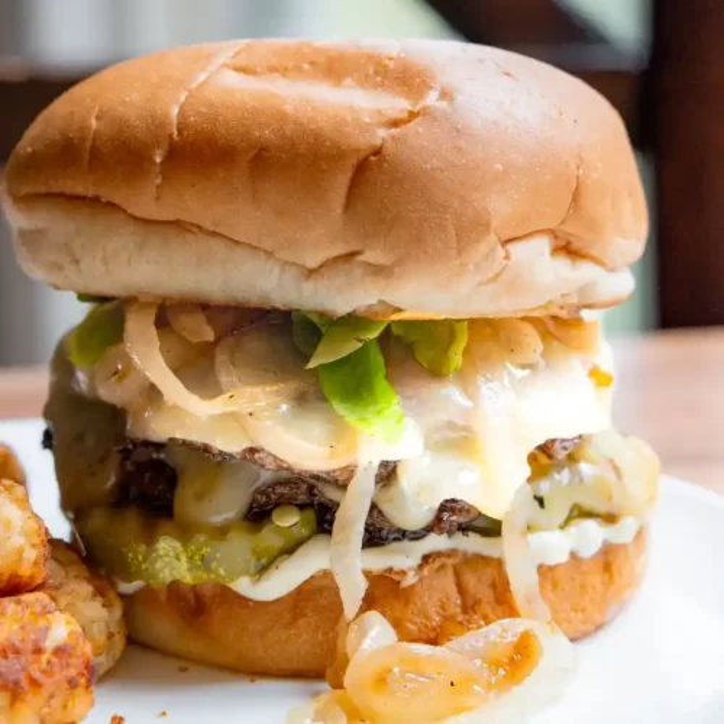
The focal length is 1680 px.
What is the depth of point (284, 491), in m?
0.310
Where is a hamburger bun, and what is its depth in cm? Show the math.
Position in the image: (409, 608)
Edges: (131, 634), (639, 578)
Size in pixels = sqrt((639 - 131)^2 + (634 - 578)^2) = 511 px
Real size ≈ 9.6 cm
Depth = focal length * real size / size in pixels = 1680 * 9.6 / 511 = 31.6 cm
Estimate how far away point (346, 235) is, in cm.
28.9
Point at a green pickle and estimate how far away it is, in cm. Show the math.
Position in the image: (184, 546)
Edges: (83, 540), (309, 537)
Size in pixels = sqrt((309 - 83)^2 + (540 - 537)^2) = 226 px
Real size ≈ 4.2 cm
Depth = focal length * real size / size in pixels = 1680 * 4.2 / 226 = 31.2 cm
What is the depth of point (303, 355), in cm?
31.1
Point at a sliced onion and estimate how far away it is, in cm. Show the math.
Position in the image: (170, 381)
Edges: (125, 332), (246, 410)
Size in pixels = sqrt((246 - 125)^2 + (410 - 332)^2) = 144 px
Real size ≈ 2.6 cm
Depth = focal length * real size / size in pixels = 1680 * 2.6 / 144 = 30.3 cm
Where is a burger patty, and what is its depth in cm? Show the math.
Position in the image: (291, 487)
Edges: (44, 443), (565, 456)
Size in pixels = sqrt((565 - 44)^2 + (456 - 443)^2) = 521 px
Real size ≈ 9.7 cm
Depth = focal length * real size / size in pixels = 1680 * 9.7 / 521 = 31.3 cm
